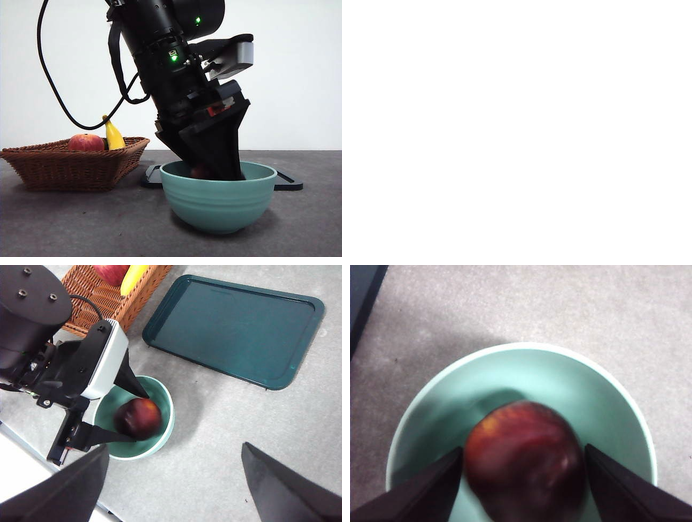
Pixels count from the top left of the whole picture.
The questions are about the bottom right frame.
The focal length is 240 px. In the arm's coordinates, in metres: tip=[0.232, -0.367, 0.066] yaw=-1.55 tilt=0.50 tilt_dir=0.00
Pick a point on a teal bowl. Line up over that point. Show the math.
Teal bowl: pixel (521, 372)
Spot straight below the gripper: (527, 452)
Offset right in the picture ~ -0.002 m
Offset up in the picture ~ 0.044 m
Picture right, in the arm's axes = (cos(yaw), sin(yaw)) = (cos(-1.55), sin(-1.55)) = (0.021, -1.000)
Picture up, in the arm's axes = (-sin(yaw), cos(yaw)) = (1.000, 0.021)
Move = offset right * picture right + offset up * picture up = -0.002 * (0.021, -1.000) + 0.044 * (1.000, 0.021) = (0.044, 0.003) m
Goal = tip + move = (0.232, -0.367) + (0.044, 0.003) = (0.276, -0.364) m
Distance to move = sqrt(0.044**2 + 0.003**2) = 0.044 m
Lined up before moving (within 0.02 m)? 0.044 >= 0.02, so no
